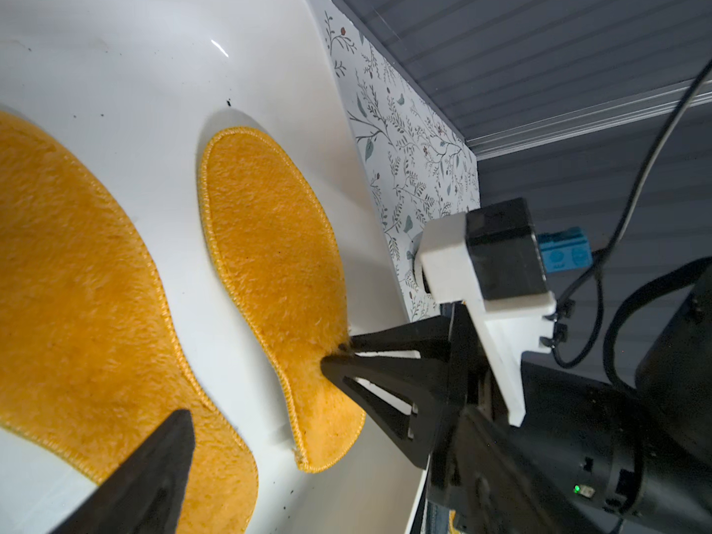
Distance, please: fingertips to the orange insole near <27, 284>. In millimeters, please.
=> 127
